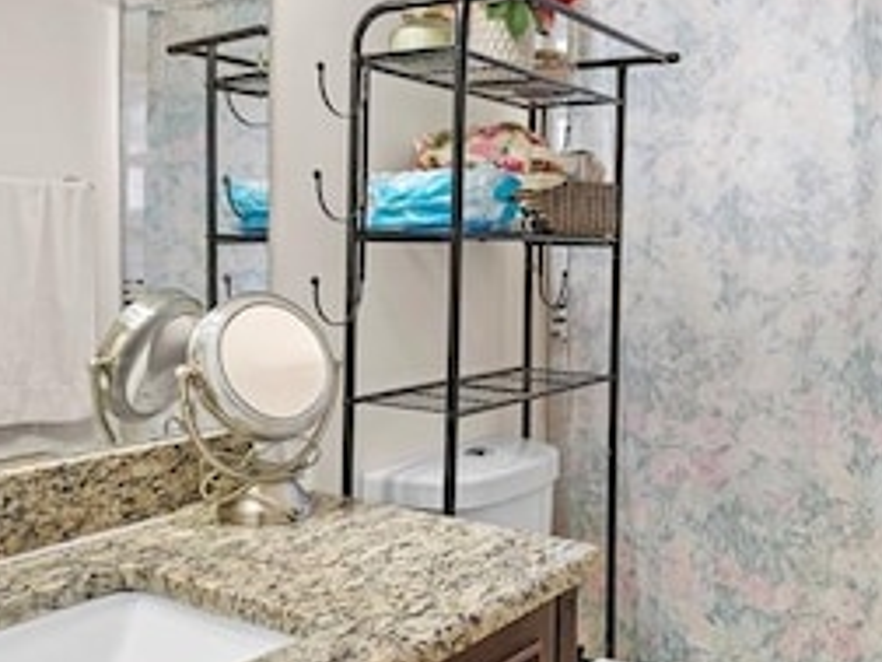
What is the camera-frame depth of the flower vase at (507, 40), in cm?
179.0
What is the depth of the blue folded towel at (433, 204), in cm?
172.6
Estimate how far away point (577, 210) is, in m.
1.827
